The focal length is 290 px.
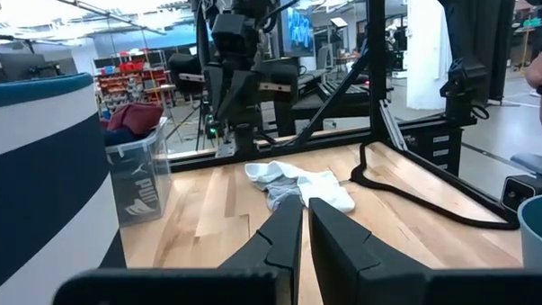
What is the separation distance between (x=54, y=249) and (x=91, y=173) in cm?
8.3

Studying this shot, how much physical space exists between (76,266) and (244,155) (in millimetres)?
680

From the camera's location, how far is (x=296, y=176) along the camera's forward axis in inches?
29.68

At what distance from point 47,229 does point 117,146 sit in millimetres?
368

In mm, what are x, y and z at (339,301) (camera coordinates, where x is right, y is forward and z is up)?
(17, 71, -37)

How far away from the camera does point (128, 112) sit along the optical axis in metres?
0.609

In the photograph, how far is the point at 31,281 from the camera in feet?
0.630

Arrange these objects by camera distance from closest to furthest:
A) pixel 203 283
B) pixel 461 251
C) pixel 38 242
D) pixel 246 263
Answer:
1. pixel 203 283
2. pixel 246 263
3. pixel 38 242
4. pixel 461 251

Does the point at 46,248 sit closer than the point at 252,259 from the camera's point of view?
No

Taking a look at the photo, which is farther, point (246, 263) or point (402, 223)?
point (402, 223)

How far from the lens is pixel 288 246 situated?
0.222 feet

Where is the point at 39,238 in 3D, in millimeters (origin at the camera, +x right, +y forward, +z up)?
(-158, 200, -59)

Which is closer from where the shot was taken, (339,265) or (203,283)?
(203,283)

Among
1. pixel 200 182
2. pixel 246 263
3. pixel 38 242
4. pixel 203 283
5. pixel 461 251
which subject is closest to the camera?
pixel 203 283

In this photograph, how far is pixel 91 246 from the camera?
27.5cm

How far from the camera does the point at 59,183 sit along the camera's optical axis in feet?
0.730

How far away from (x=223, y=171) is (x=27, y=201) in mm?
680

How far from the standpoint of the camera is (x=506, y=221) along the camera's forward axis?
18.59 inches

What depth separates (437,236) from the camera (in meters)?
0.468

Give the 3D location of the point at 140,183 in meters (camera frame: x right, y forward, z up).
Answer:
(-0.268, 0.601, -0.063)

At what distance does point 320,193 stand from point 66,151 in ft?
1.682

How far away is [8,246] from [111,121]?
1.543ft

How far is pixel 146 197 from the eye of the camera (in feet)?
2.033
